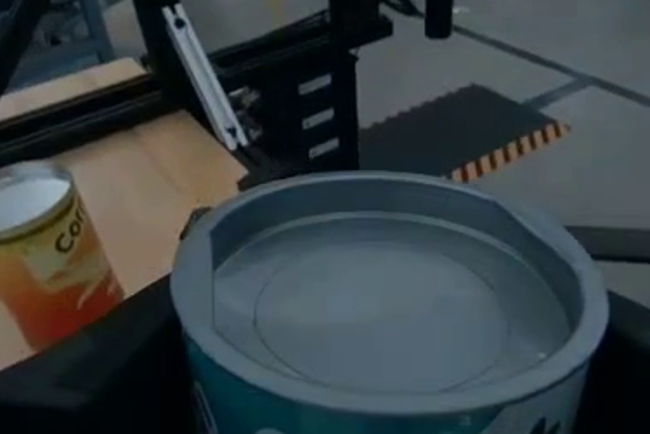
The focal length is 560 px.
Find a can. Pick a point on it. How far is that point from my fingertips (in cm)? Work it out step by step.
Where the fingertips would meet: pixel (383, 294), depth ≈ 11.0 cm
Can: pixel (390, 302), depth ≈ 9.3 cm
Ahead = object depth - fingertip depth = 9.3 - 11.0 = -1.7 cm
Right of the fingertips ≈ 0.0 cm
Down from the fingertips ≈ -0.2 cm
Distance = √(ahead² + right² + down²) = √((-1.7)² + 0.0² + (-0.2)²) = 1.7 cm
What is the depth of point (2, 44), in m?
0.48
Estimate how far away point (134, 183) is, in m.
0.50
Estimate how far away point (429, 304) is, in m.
0.09
